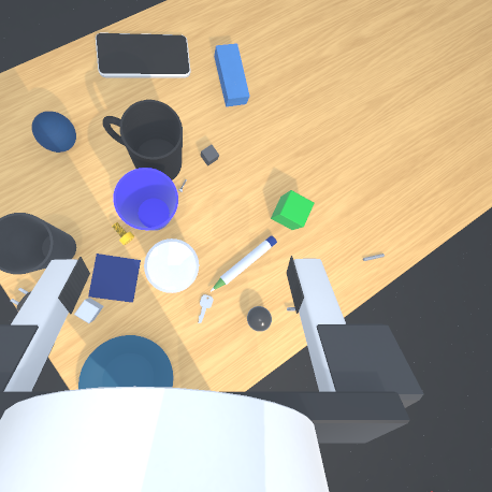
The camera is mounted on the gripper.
(1) How much lateral travel brings the tool tip in line with the cup seen at [145, 199] in inches?
Solution: Just about 4.2 inches left.
(2) Determine whether the cup seen at [26, 244] is positioned to the right of the gripper in the frame.
Solution: no
(3) tcp to the can along the approach axis, how far
Use inches.
Solution: 5.5 inches more.
(4) How much left-right adjustment before the fingers are lined up with the tile seen at [114, 278] in inches?
Solution: Around 6.0 inches left.
(5) Distance the end effector must still advance to draw even with the tile seen at [114, 278] in inches?
Solution: The tile seen at [114, 278] is 7.6 inches ahead.
